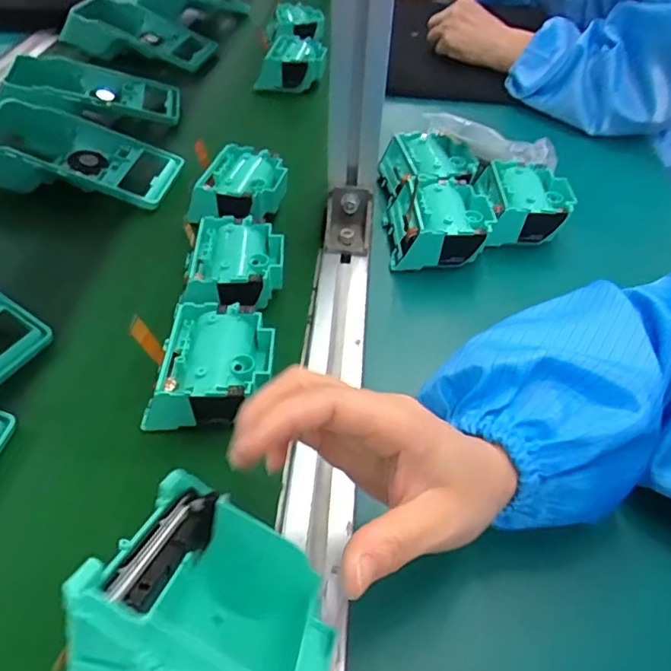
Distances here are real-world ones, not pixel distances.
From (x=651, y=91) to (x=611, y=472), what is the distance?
1.486ft

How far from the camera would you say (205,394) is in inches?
12.07

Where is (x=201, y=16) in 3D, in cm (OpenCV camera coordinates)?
(-20.2, -48.3, 82.4)

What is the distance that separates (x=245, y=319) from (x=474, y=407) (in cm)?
15.9

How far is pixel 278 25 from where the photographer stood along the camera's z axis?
721mm

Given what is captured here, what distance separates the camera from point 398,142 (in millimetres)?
496

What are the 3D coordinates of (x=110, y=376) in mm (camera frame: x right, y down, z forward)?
(-152, 28, 369)

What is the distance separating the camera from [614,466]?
26.1cm

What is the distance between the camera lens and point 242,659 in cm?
14.3

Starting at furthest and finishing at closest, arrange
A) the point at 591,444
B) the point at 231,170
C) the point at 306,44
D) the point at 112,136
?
the point at 306,44, the point at 112,136, the point at 231,170, the point at 591,444

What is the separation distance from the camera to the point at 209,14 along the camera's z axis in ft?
2.706

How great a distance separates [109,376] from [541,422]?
27.5 cm

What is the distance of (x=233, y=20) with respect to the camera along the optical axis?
34.82 inches

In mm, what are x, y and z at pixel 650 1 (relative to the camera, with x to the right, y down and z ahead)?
(295, -314, 511)

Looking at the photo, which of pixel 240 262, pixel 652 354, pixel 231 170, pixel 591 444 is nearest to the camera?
pixel 591 444

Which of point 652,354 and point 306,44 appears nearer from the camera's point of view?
point 652,354

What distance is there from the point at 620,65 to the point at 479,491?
51.8 cm

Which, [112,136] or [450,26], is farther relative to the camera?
[450,26]

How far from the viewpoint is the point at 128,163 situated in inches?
20.43

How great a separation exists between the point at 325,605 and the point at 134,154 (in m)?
0.439

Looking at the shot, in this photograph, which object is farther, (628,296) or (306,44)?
(306,44)

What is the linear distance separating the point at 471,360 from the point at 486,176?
0.261 metres

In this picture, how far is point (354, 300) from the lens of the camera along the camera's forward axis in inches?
16.27
